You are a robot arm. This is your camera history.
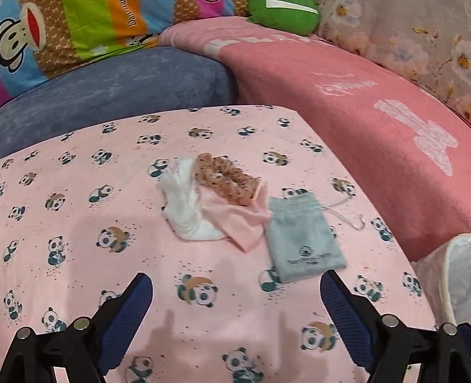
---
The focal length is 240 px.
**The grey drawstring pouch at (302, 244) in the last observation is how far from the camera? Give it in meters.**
0.227

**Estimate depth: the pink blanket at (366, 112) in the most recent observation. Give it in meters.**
0.378

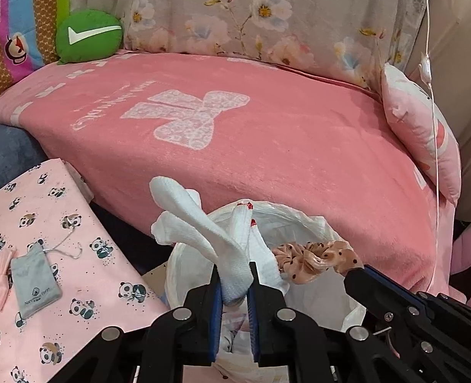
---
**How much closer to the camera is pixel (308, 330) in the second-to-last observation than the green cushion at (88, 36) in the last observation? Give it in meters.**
0.587

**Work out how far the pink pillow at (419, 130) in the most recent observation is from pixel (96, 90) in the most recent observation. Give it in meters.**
0.857

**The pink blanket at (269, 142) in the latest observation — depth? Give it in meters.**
0.422

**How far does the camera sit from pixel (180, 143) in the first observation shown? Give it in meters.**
0.319

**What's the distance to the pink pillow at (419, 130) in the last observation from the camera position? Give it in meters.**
0.435

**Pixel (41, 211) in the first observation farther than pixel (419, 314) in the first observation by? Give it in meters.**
0.049

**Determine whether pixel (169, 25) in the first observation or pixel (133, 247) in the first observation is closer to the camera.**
pixel (133, 247) in the first observation

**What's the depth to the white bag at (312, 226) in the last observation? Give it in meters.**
0.328

